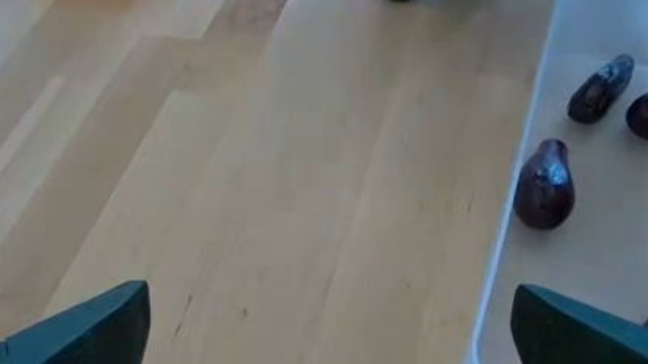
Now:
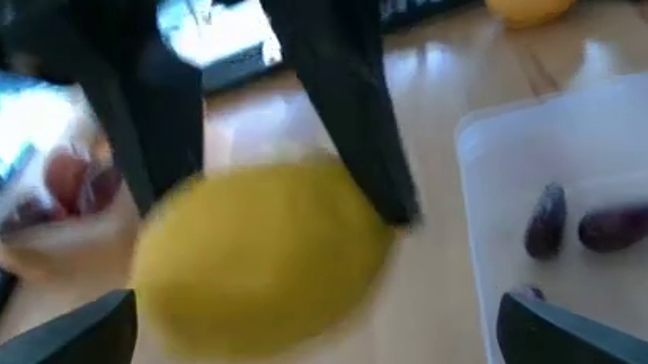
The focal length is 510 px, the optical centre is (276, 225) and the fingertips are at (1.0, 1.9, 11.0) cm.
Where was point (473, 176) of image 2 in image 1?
[565, 4]
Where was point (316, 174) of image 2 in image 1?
out of view
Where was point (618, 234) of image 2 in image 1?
out of view
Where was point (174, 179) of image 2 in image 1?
out of view
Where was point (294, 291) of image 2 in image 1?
out of view
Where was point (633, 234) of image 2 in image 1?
out of view
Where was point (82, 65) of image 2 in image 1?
out of view
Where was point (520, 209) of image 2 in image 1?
[581, 68]
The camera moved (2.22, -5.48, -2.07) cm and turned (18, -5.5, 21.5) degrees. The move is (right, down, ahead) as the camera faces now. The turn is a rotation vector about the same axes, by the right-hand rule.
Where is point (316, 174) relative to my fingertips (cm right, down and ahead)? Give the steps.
In image 1: out of view, so can't triangulate
Depth by eye ≈ 11.3 cm
Right of the camera = (x - centre x) × depth / focal length = (316 - 276) × 11.3 / 510 = 0.9 cm
Down from the camera = (y - centre y) × depth / focal length = (174 - 225) × 11.3 / 510 = -1.1 cm
Offset = (right, down, depth) - fingertips = (0.9, -1.1, 11.3) - (1.0, 1.9, 11.0) = (-0.1, -3.0, 0.3) cm
Between the fingers? no
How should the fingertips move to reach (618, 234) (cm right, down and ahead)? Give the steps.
In image 1: out of view, so can't triangulate
Depth by eye ≈ 27.5 cm
Right of the camera ≈ 18.7 cm
Down from the camera ≈ 0.5 cm
Offset = (right, down, depth) - fingertips = (18.7, 0.5, 27.5) - (1.0, 1.9, 11.0) = (17.7, -1.4, 16.5) cm
Between the fingers? no
